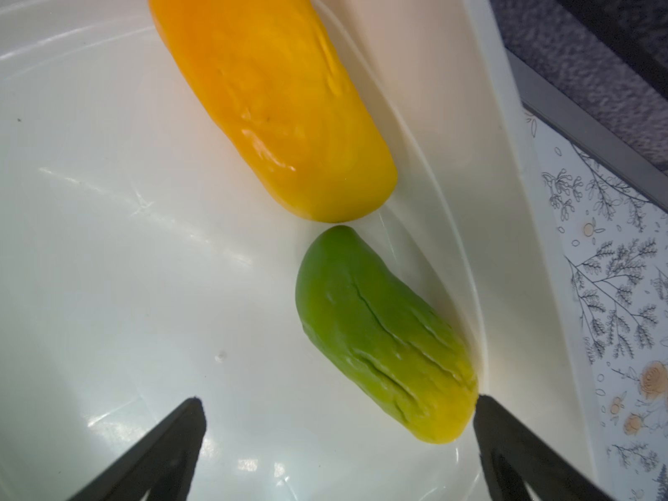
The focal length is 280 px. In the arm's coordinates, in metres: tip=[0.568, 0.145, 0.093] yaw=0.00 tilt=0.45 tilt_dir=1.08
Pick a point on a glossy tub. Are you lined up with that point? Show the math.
Glossy tub: pixel (60, 218)
Going straight down, the gripper lands at: (311, 340)
Offset right in the image ≈ -0.117 m
Offset up in the image ≈ 0.063 m
Image right, in the arm's axes = (cos(yaw), sin(yaw)) = (cos(0.00), sin(0.00)) = (1.000, 0.000)
Image up, in the arm's axes = (-sin(yaw), cos(yaw)) = (0.000, 1.000)
Move = offset right · image right + offset up · image up = -0.117 · (1.000, 0.000) + 0.063 · (0.000, 1.000) = (-0.117, 0.063) m
New position = tip + move = (0.568, 0.145) + (-0.117, 0.063) = (0.451, 0.208) m
Length of the move = √((-0.117)² + 0.063²) = 0.133 m
Lined up (within 0.02 m)? 0.133 ≥ 0.02, so no
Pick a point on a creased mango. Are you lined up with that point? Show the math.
Creased mango: pixel (382, 343)
Going straight down, the gripper lands at: (311, 340)
Offset right in the image ≈ 0.024 m
Offset up in the image ≈ 0.013 m
Image right, in the arm's axes = (cos(yaw), sin(yaw)) = (cos(0.00), sin(0.00)) = (1.000, 0.000)
Image up, in the arm's axes = (-sin(yaw), cos(yaw)) = (0.000, 1.000)
Move = offset right · image right + offset up · image up = 0.024 · (1.000, 0.000) + 0.013 · (0.000, 1.000) = (0.024, 0.013) m
New position = tip + move = (0.568, 0.145) + (0.024, 0.013) = (0.592, 0.158) m
Length of the move = √(0.024² + 0.013²) = 0.027 m
Lined up (within 0.02 m)? 0.027 ≥ 0.02, so no
